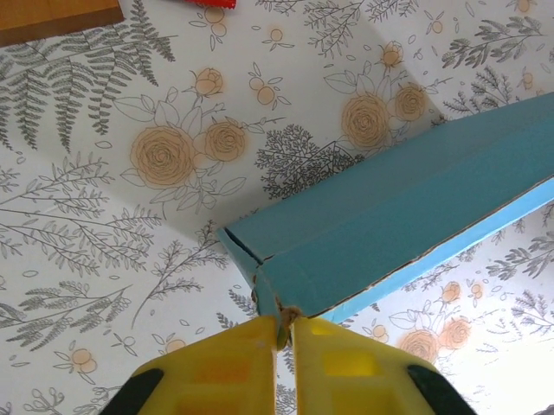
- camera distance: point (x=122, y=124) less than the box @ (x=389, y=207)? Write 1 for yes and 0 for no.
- 0
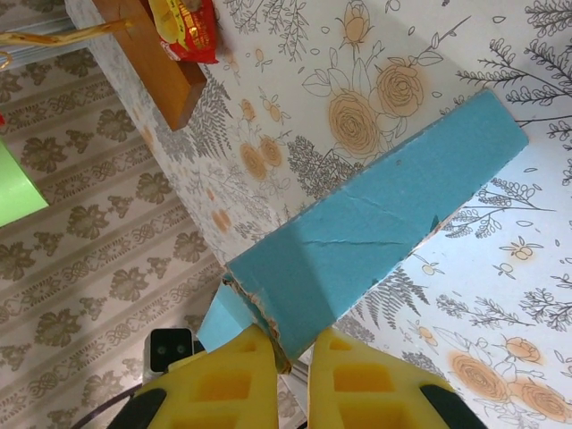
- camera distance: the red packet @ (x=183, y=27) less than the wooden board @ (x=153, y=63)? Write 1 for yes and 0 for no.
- 1
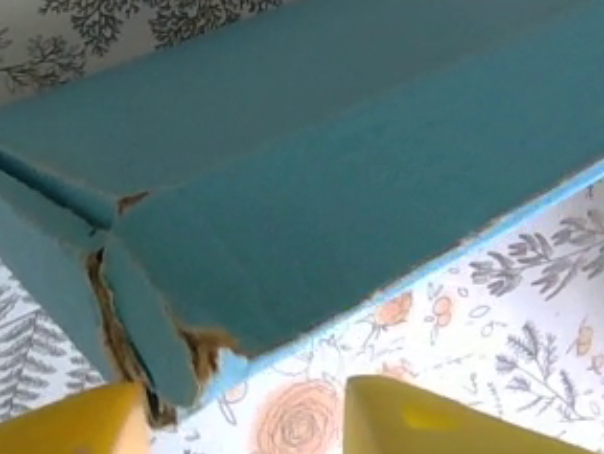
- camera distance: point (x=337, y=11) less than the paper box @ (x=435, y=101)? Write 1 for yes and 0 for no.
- 0
